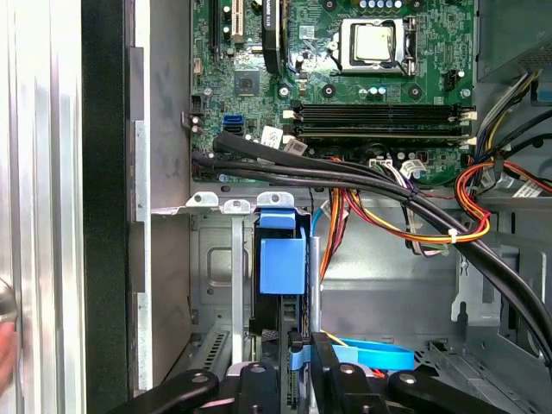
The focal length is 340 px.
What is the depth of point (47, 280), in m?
0.32
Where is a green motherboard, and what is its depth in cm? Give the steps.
Location: (233, 84)
Endpoints: (191, 75), (473, 75)
Apparent size = 473 - 191 = 282 px
Actual size ≈ 24.6 cm
Distance = focal length · actual size / apparent size = 340 · 24.6 / 282 = 29.7 cm
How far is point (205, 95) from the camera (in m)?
0.30
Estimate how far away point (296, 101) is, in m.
0.28
